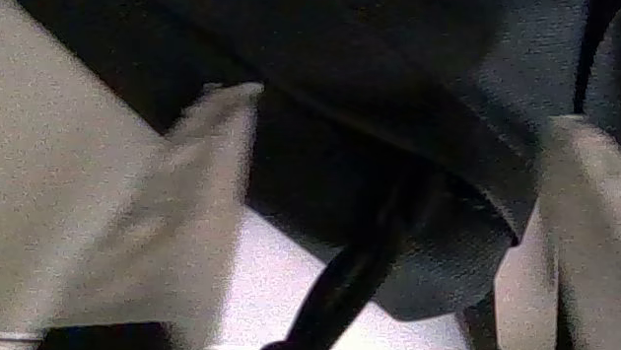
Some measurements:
Q1. depth from camera for the spot at pixel (216,52)
Options: 12.4 centimeters | 19.7 centimeters | 7.8 centimeters | 4.9 centimeters
A1. 12.4 centimeters

Q2. Is the gap between the camera and the spot at pixel (296,79) smaller than 20 centimeters?
Options: No | Yes
A2. Yes

Q3. depth from camera for the spot at pixel (417,130)
Options: 13.2 centimeters | 6.4 centimeters | 27.2 centimeters | 55.9 centimeters
A3. 13.2 centimeters

Q4. In this picture, how far from the camera is the spot at pixel (327,82)?
Options: 4.0 centimeters | 23.5 centimeters | 13.0 centimeters | 7.2 centimeters
A4. 13.0 centimeters

Q5. Depth reading at the spot at pixel (428,149)?
Options: 6.0 centimeters | 13.0 centimeters
A5. 13.0 centimeters

